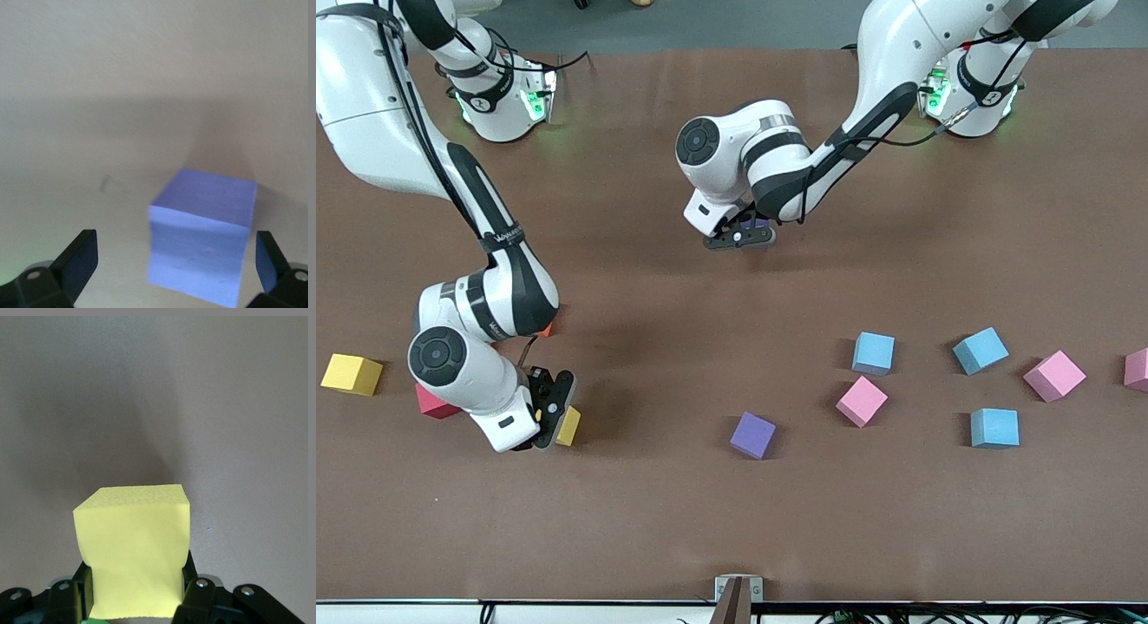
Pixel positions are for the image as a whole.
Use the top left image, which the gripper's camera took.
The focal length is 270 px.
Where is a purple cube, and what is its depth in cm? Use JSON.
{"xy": [201, 241], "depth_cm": 15.0}
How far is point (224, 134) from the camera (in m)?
0.19
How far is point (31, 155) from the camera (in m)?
0.25
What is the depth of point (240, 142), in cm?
19.1
